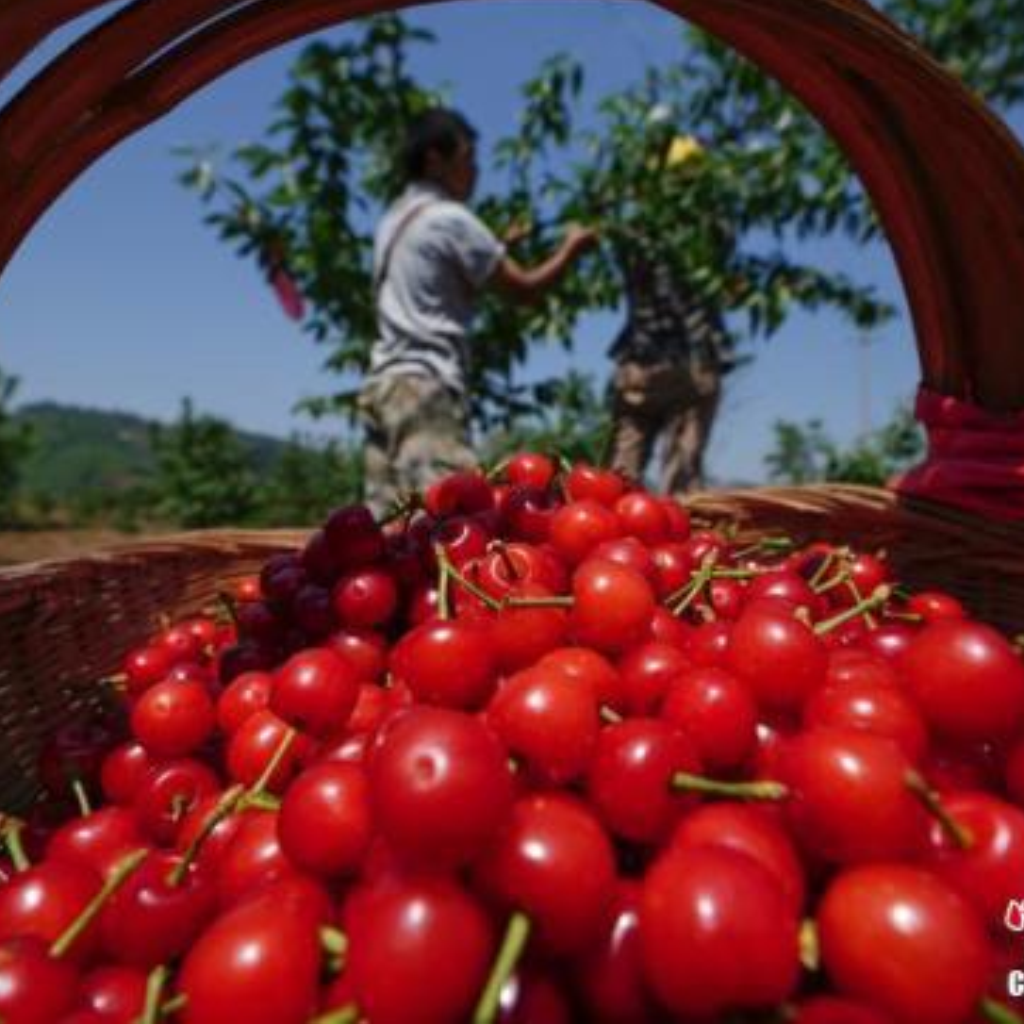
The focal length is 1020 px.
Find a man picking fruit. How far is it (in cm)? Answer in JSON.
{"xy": [437, 309], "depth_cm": 272.2}
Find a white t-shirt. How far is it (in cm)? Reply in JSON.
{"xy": [428, 284], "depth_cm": 268.1}
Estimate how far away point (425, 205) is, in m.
2.668
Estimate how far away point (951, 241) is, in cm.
140.1
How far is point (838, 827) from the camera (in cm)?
84.2
